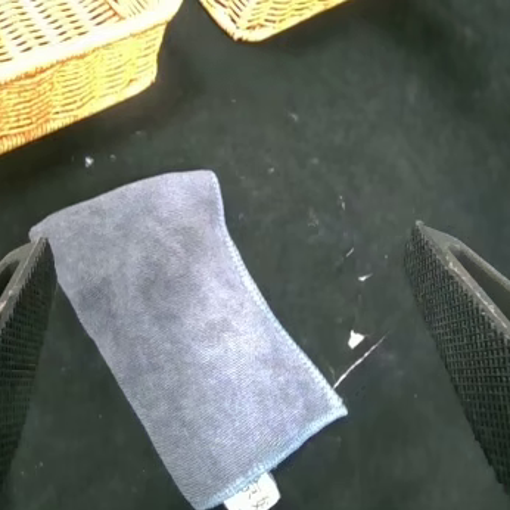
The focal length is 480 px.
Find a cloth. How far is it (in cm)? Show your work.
Pixel: (232, 397)
Opposite edges: (113, 190), (275, 466)
Apparent size = √((275 − 113)² + (466 − 190)²) = 320 px
Real size ≈ 16.7 cm
Distance = focal length × real size / apparent size = 480 × 16.7 / 320 = 25.1 cm
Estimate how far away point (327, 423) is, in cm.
26.0
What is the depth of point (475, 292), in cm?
9.7
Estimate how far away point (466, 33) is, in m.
0.451
